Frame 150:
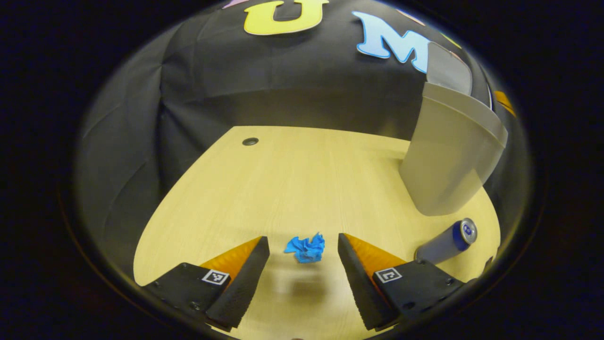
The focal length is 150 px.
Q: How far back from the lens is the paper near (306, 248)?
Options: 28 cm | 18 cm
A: 18 cm
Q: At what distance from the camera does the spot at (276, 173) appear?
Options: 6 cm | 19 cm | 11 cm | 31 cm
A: 31 cm
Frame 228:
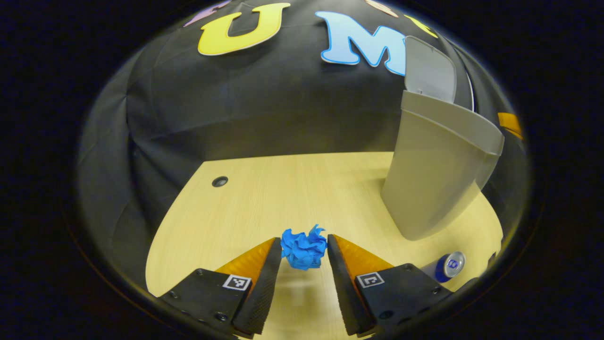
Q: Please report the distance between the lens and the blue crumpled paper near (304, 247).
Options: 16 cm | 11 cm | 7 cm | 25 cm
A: 11 cm
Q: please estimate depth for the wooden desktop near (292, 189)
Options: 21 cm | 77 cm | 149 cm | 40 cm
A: 40 cm
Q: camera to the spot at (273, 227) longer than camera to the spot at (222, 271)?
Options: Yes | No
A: Yes
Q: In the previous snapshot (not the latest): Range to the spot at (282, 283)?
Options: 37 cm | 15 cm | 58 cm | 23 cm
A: 15 cm
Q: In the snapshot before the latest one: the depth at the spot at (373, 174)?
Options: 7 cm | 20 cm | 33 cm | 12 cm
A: 33 cm
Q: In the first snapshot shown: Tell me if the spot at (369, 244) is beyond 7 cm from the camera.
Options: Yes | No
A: Yes
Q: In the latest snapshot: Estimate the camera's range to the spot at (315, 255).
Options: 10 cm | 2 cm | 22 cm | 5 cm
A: 10 cm
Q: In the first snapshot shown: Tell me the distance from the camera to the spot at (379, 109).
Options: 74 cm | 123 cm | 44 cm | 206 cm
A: 44 cm
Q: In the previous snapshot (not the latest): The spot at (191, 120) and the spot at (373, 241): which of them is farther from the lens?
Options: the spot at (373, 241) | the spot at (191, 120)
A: the spot at (191, 120)
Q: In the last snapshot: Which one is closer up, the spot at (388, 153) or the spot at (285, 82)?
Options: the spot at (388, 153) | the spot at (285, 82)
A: the spot at (285, 82)
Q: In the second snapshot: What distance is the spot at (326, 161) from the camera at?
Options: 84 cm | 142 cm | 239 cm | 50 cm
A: 50 cm
